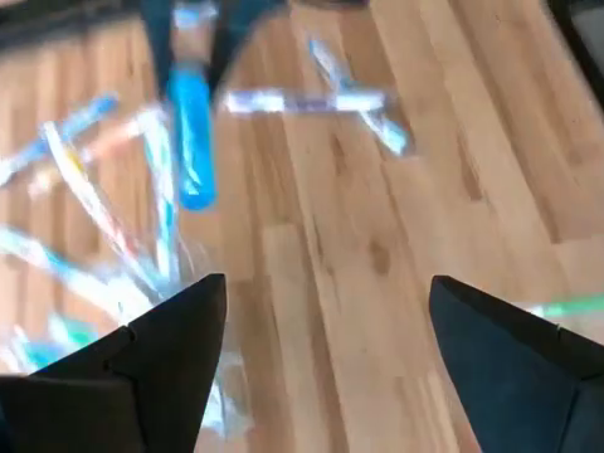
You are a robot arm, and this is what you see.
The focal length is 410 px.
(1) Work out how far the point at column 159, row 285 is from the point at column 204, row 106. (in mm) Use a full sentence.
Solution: The distance from the point at column 159, row 285 to the point at column 204, row 106 is 252mm.
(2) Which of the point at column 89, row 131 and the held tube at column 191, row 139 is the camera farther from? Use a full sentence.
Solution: Of the point at column 89, row 131 and the held tube at column 191, row 139, the more distant from the viewpoint is the point at column 89, row 131.
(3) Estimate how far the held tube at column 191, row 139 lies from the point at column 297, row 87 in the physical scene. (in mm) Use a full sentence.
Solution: From the point at column 297, row 87 to the held tube at column 191, row 139 it is 293mm.
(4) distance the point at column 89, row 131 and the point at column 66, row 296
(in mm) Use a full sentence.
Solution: Measured point to point, the point at column 89, row 131 and the point at column 66, row 296 are 206mm apart.
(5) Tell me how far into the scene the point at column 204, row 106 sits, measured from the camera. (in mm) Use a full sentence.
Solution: As far as I can tell, the point at column 204, row 106 is 223mm from the camera.
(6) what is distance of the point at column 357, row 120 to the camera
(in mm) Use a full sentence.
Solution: The range from the camera to the point at column 357, row 120 is 452mm.
